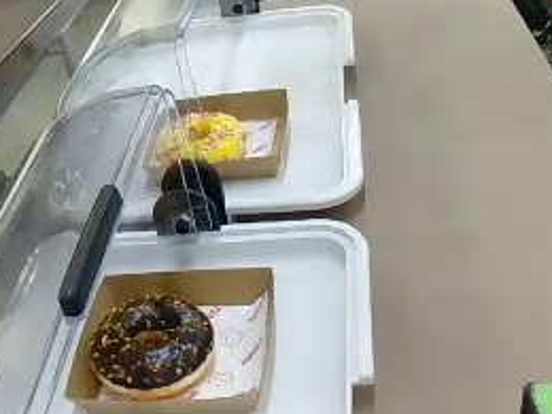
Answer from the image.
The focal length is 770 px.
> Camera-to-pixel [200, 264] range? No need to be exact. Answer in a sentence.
The camera's distance to pixel [200, 264] comes out to 644 millimetres.
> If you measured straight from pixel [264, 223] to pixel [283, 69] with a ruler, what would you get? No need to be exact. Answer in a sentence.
Going straight from pixel [264, 223] to pixel [283, 69] covers 314 millimetres.
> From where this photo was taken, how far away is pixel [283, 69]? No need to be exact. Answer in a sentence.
From the look of it, pixel [283, 69] is 919 millimetres from the camera.
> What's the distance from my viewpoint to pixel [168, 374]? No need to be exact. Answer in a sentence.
Pixel [168, 374] appears at a camera distance of 529 millimetres.
